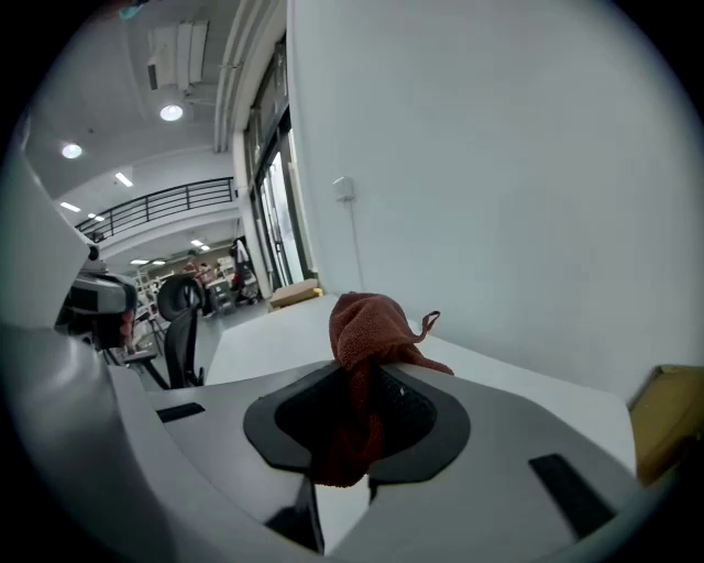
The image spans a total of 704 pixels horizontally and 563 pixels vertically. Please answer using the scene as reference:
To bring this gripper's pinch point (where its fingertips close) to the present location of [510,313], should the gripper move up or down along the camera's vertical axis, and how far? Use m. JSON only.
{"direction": "down", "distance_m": 0.028}

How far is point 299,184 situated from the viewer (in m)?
0.836

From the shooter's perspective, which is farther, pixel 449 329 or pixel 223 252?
pixel 223 252

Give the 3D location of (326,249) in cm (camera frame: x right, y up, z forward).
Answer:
(-16.7, 16.2, 85.1)

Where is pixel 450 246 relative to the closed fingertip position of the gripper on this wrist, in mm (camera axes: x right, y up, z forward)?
(244, 139, 286)

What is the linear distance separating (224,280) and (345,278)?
365.0 cm

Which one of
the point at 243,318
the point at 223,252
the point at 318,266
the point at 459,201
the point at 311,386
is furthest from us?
the point at 223,252

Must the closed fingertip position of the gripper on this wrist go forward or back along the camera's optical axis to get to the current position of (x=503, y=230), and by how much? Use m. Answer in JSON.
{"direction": "forward", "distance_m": 0.179}

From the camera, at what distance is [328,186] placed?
695 millimetres

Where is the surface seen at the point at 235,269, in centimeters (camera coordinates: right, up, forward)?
(-270.1, 22.4, 319.3)

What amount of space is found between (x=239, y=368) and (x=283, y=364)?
0.456ft

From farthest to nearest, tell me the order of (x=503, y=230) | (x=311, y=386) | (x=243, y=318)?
(x=243, y=318) > (x=503, y=230) > (x=311, y=386)

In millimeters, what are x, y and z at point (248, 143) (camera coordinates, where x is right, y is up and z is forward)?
(-2569, 3191, 2798)

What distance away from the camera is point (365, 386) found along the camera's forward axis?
91mm

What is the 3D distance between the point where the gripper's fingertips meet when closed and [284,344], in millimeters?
471

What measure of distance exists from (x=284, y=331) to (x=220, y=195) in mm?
5173

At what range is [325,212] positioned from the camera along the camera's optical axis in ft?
2.520

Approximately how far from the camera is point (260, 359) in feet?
1.378

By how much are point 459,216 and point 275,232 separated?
244.2cm

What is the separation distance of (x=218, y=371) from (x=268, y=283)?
3.675 m

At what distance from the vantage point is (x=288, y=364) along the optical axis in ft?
1.273

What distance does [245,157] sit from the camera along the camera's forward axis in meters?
3.002

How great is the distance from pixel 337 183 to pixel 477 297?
63.4 centimetres

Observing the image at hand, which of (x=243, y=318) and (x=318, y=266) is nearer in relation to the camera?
(x=318, y=266)

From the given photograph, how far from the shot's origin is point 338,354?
0.097 meters

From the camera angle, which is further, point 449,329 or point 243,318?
point 243,318

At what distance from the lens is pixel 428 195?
0.394 m
